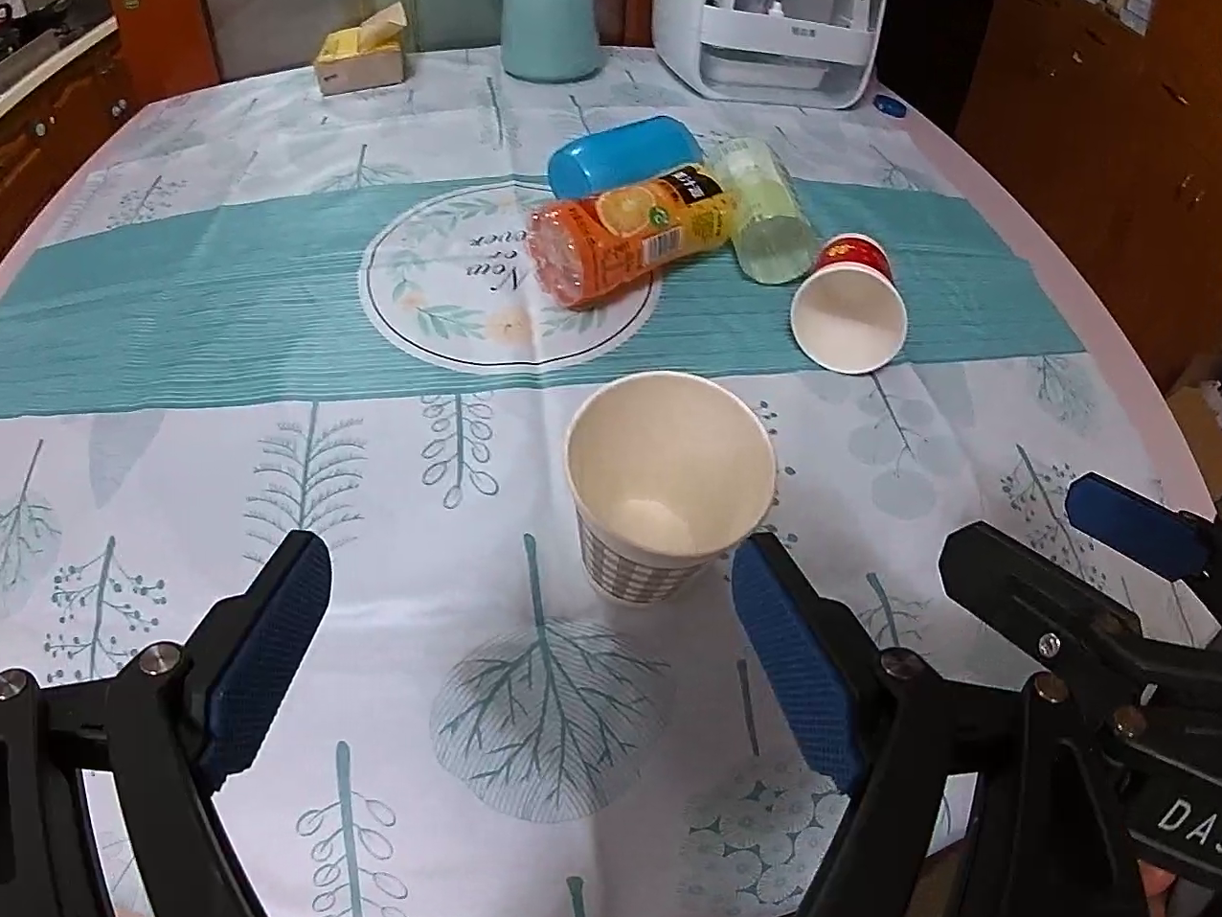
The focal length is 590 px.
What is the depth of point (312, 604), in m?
0.105
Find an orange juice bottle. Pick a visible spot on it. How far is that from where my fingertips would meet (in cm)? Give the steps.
Where the fingertips would meet: pixel (522, 538), depth ≈ 13.1 cm
Orange juice bottle: pixel (588, 246), depth ≈ 31.7 cm
Ahead = object depth - fingertip depth = 31.7 - 13.1 = 18.6 cm
Right of the fingertips ≈ 3.6 cm
Down from the fingertips ≈ -11.0 cm
Straight-line distance = sqrt(ahead^2 + right^2 + down^2) = sqrt(18.6^2 + 3.6^2 + (-11.0)^2) = 21.9 cm
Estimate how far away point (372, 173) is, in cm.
47.3
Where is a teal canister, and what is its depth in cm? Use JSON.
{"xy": [546, 0], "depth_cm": 52.9}
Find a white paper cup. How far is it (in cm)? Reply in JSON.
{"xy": [668, 459], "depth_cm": 23.4}
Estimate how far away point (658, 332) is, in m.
0.347
